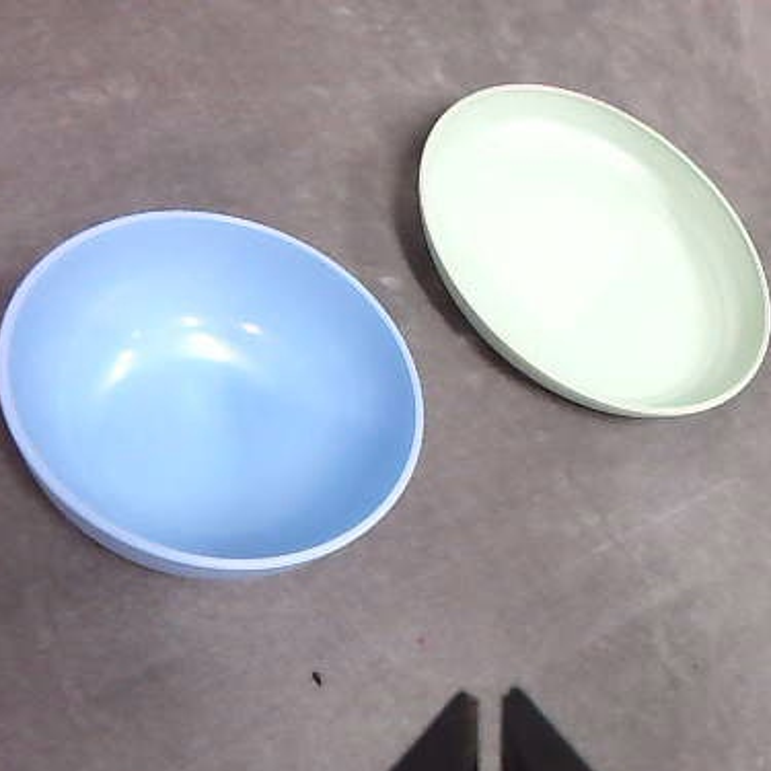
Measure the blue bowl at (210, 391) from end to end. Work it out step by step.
Actual size: about 13.7 cm
Opposite edges: (1, 393), (420, 393)
Apparent size = 420 - 1 = 419 px
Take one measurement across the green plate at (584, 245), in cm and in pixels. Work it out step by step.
Actual size: about 19.8 cm
Opposite edges: (448, 110), (733, 395)
Apparent size = sqrt((733 - 448)^2 + (395 - 110)^2) = 403 px
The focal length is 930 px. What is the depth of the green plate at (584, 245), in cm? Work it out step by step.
Depth = focal length * actual size / apparent size = 930 * 19.8 / 403 = 45.7 cm
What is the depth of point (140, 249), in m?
0.33
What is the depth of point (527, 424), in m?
0.43
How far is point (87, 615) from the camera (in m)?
0.31
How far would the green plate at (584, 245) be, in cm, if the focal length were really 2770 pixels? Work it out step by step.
Depth = focal length * actual size / apparent size = 2770 * 19.8 / 403 = 136.1 cm
